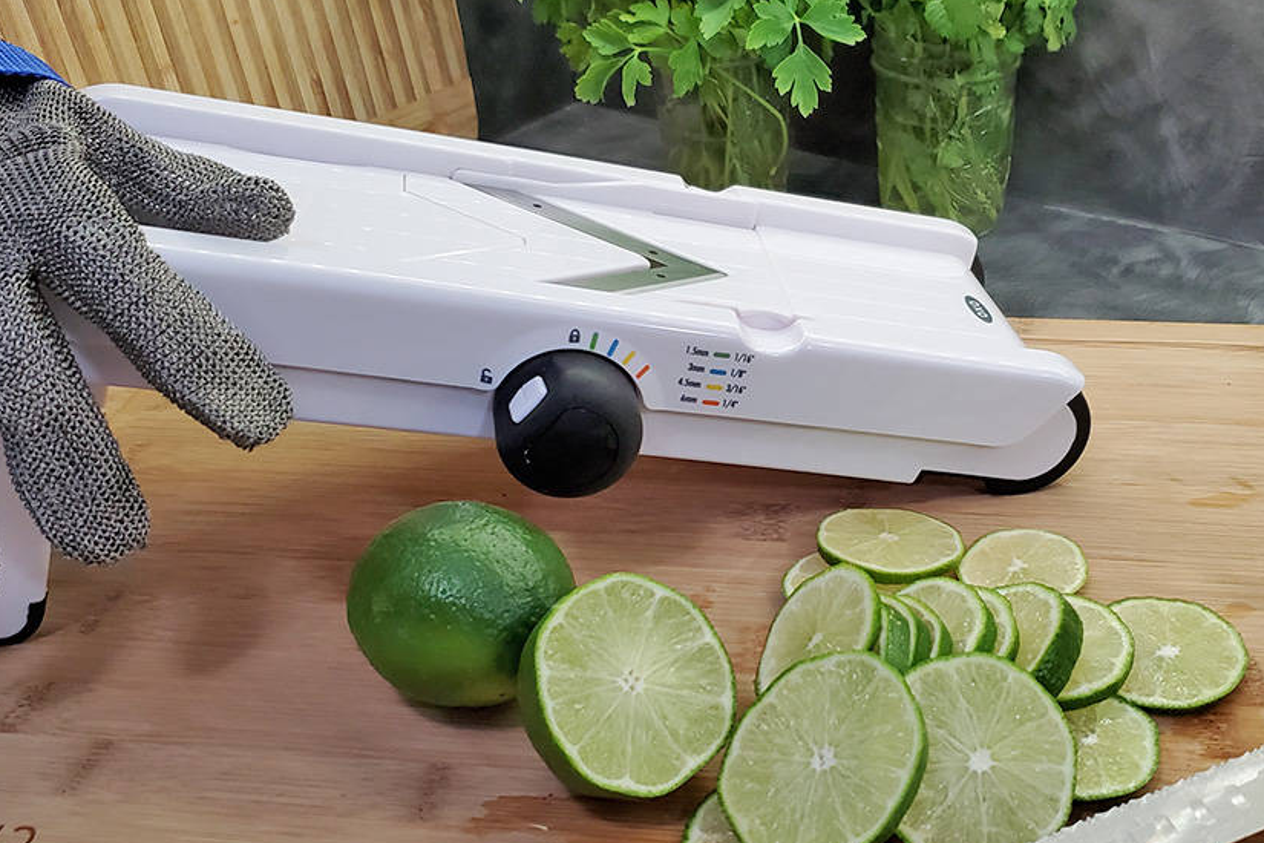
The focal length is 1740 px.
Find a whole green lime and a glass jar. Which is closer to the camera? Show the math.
Whole green lime: at (454, 601), depth: about 44.0 cm
Glass jar: at (943, 123), depth: about 70.5 cm
Comparison: 44.0 < 70.5
Answer: whole green lime
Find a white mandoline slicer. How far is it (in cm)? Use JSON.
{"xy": [589, 316], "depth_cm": 47.4}
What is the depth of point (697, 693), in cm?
44.2
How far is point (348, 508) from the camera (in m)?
0.551
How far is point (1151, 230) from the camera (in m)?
0.798
